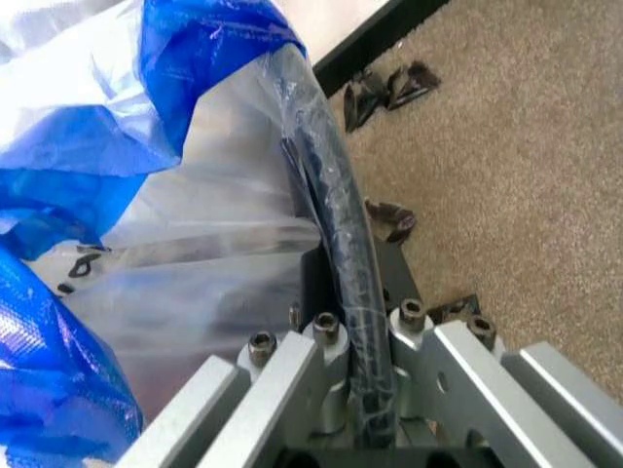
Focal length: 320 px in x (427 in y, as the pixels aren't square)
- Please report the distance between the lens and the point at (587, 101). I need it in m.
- 0.307 m.
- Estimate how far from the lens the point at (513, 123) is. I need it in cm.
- 33.9 cm.
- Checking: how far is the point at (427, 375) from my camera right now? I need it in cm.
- 8.2 cm.
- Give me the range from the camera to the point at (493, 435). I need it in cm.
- 6.1 cm.
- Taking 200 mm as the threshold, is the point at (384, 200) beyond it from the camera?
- Yes.
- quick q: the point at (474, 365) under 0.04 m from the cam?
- No.
